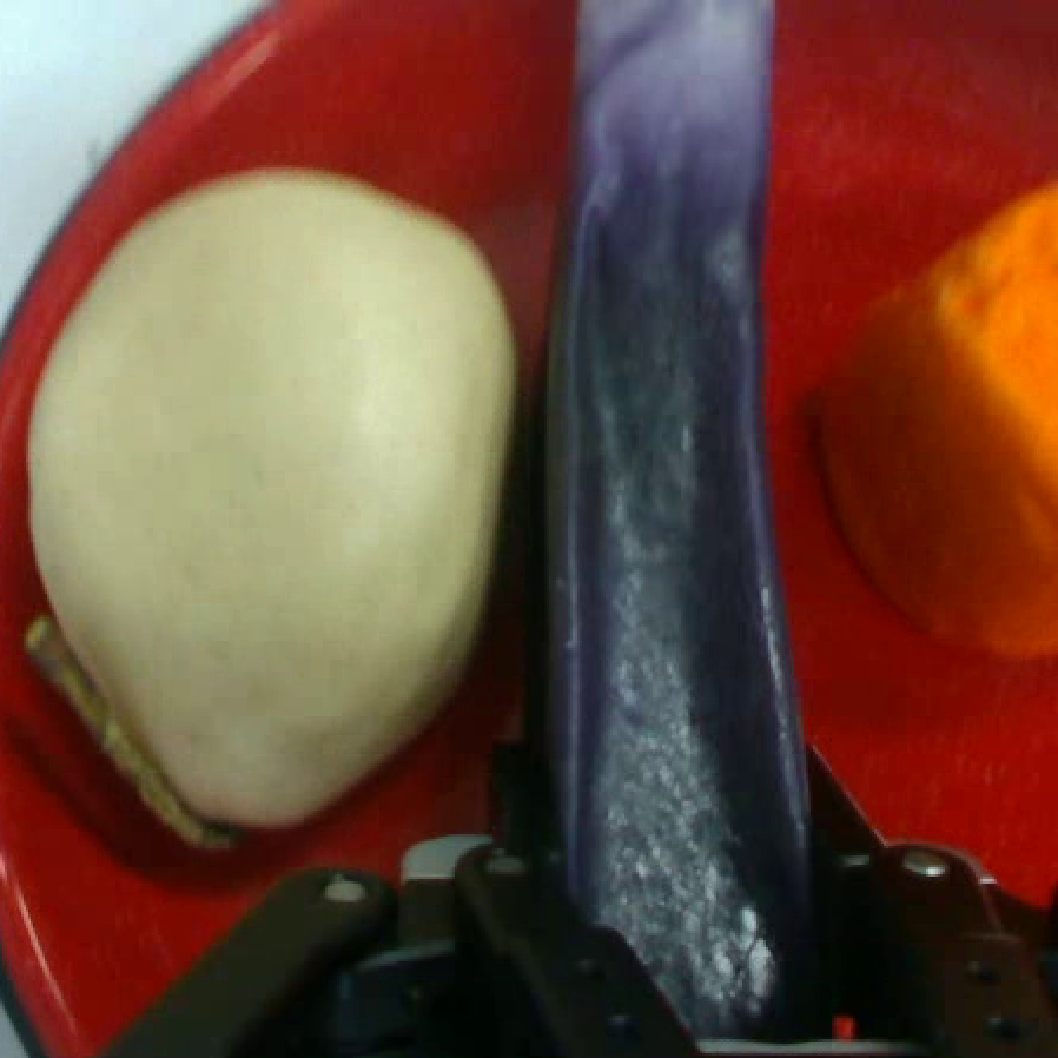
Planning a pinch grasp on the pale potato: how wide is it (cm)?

7.0

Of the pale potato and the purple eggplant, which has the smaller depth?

purple eggplant

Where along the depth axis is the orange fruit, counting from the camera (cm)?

19.1

